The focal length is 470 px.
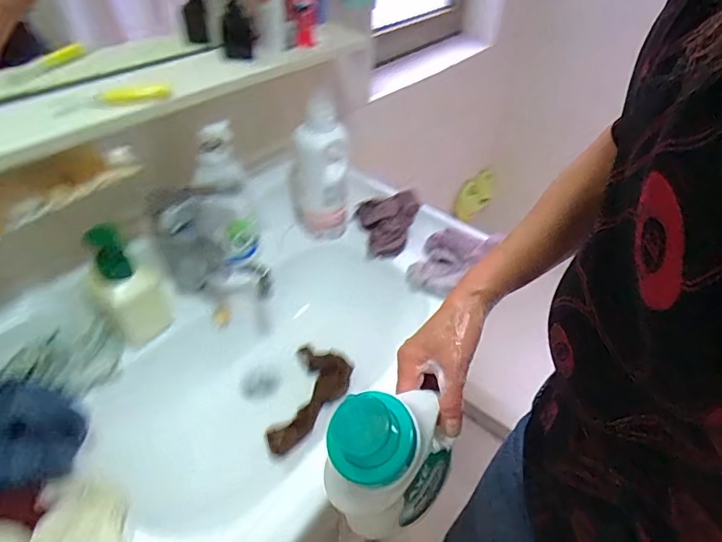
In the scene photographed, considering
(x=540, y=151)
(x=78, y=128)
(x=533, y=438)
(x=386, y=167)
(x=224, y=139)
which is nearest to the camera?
(x=533, y=438)

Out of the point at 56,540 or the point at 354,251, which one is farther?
the point at 354,251

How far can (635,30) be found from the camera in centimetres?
171.9

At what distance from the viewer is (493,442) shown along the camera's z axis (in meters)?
1.40

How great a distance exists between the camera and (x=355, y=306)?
2.915ft

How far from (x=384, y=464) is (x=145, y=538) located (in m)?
0.35

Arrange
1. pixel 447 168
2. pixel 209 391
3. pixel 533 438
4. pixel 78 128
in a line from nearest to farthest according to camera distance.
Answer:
pixel 533 438 → pixel 78 128 → pixel 209 391 → pixel 447 168

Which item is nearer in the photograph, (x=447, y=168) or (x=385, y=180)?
(x=385, y=180)

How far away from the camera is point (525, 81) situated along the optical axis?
1.67 m

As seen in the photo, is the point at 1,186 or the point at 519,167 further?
the point at 519,167

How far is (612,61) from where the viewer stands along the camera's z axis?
179.0 centimetres

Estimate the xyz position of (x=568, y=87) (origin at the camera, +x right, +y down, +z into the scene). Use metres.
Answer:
(0.815, -0.721, 1.790)

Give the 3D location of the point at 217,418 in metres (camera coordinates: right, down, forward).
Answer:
(-0.217, 0.225, 0.740)

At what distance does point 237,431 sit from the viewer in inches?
29.11

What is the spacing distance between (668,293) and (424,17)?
1.49 metres

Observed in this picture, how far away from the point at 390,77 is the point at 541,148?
0.93 m

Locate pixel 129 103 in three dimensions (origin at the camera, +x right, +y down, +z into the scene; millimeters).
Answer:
(-259, -188, 553)

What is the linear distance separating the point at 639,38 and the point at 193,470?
2078mm

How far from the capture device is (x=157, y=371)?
0.72 m

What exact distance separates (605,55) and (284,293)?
64.43 inches

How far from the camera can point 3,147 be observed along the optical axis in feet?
1.58

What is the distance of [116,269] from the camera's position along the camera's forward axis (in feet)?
2.14

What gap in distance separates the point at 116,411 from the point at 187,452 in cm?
10.7
